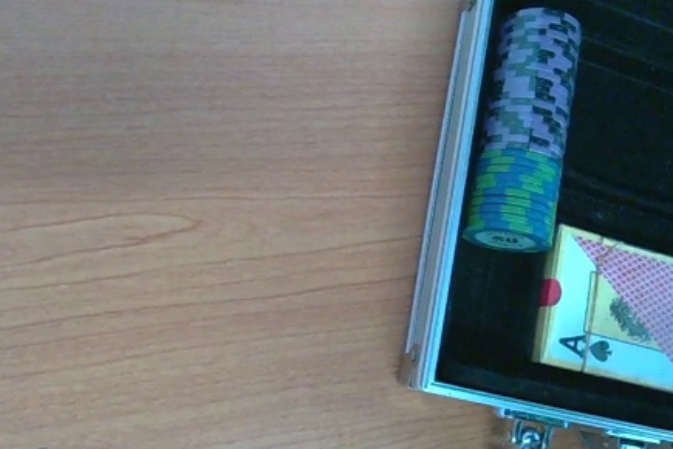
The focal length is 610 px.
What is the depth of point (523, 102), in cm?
26.4
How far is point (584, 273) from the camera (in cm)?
27.7
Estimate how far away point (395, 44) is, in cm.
29.9
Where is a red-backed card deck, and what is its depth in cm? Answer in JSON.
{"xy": [627, 313], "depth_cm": 27.9}
